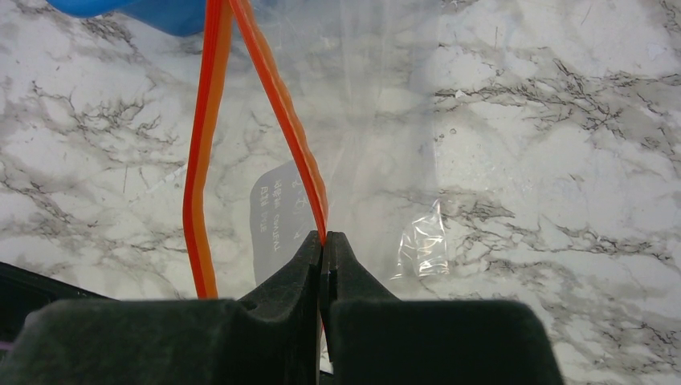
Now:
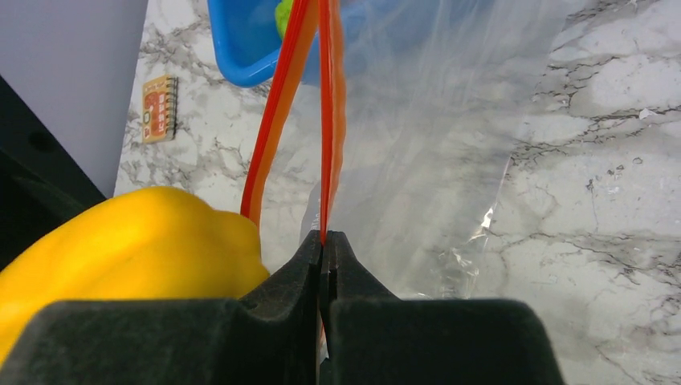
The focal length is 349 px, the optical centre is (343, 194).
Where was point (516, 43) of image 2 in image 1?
[369, 21]
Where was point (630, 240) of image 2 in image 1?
[446, 194]
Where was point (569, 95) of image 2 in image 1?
[408, 72]
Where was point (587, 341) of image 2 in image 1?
[414, 277]
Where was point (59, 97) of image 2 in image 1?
out of view
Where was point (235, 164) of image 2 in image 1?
[65, 116]
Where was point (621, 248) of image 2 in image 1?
[439, 200]
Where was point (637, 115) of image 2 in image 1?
[454, 94]
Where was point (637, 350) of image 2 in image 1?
[446, 279]
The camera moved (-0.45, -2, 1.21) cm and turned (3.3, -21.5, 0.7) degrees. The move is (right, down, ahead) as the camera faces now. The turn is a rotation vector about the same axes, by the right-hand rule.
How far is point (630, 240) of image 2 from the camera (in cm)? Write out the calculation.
In image 1: (446, 194)
Lens distortion: small
Without the rotation = (446, 194) rotated by (-3.3, 21.5, -0.7) degrees = (616, 214)
Disparity in y = 214 - 240 = -26 px
Pixels from centre = 214 - 194 = 20 px
Depth = (focal length * move down - pixels from centre * move ahead) / disparity = (349 * (-2) - 20 * 1.21) / (-26) = (-698 - 24.2) / (-26) = -722.2 / (-26) = 27.8 cm
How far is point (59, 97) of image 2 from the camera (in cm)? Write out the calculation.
In image 1: out of view, so can't triangulate
Depth ~ 57.0 cm
